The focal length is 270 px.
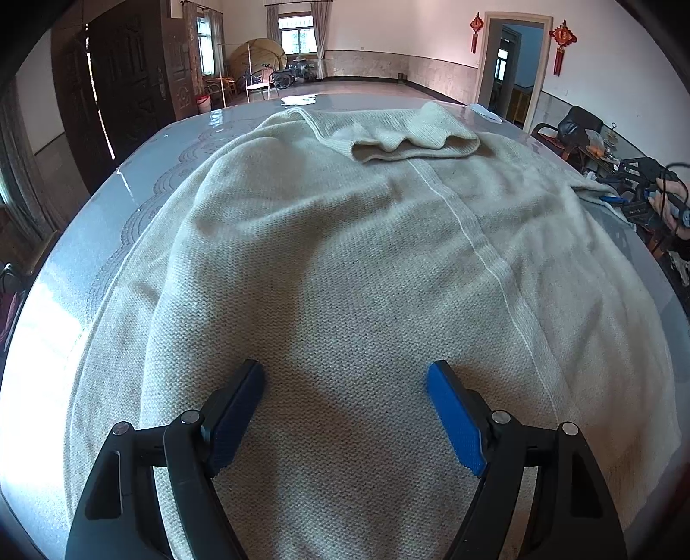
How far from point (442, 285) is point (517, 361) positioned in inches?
2.59

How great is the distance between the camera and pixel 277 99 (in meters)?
0.529

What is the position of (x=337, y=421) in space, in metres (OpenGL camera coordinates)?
(-0.003, -0.056, -0.109)

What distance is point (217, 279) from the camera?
0.132 metres

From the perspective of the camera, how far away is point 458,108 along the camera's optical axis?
51.6 cm

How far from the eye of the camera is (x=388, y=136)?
0.274 metres

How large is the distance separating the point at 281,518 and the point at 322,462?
0.033 metres

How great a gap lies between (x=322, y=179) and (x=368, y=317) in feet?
0.504

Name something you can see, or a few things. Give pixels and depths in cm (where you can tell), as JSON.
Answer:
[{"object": "cream knitted sweater", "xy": [346, 259], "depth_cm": 16.8}, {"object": "grey counter", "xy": [107, 206]}]

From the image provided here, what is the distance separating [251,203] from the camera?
178 millimetres

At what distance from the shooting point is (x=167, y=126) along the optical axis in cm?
49.4

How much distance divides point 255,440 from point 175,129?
2.283 ft

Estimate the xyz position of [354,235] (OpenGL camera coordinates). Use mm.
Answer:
(6, 40, -183)

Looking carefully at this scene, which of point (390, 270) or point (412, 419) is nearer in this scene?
point (412, 419)

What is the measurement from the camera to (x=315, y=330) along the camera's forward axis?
0.136 m

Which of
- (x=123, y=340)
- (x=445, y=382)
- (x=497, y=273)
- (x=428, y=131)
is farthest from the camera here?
(x=428, y=131)

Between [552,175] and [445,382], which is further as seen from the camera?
[552,175]

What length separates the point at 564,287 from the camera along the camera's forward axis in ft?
0.519
